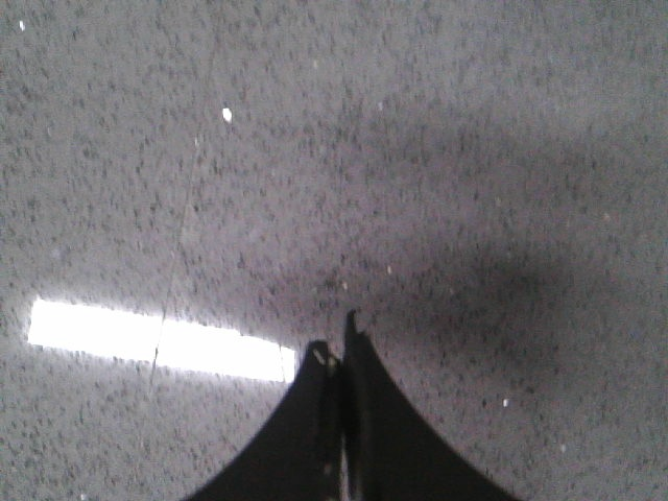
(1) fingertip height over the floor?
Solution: around 6.3 in
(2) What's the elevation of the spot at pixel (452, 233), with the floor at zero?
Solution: around 0.0 in
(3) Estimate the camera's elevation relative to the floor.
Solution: around 11.0 in
